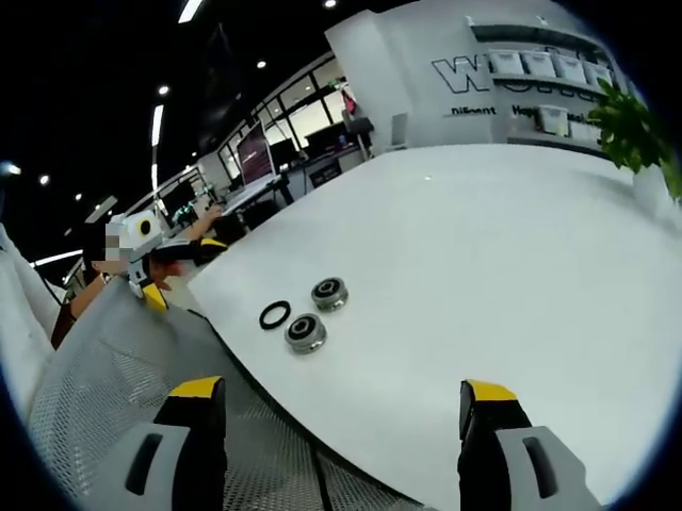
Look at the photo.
- Give the depth of the spot at <314, 386> relative to the camera.
(A) 3 in
(B) 7 in
- B
- Quick check: how far is the spot at <314, 386> from the spot at <231, 257>?
(A) 19 in
(B) 190 in
(C) 88 in
(D) 41 in
- A
- Depth estimate for the spot at <318, 209>, please.
(A) 11 in
(B) 51 in
(C) 5 in
(D) 24 in
- D
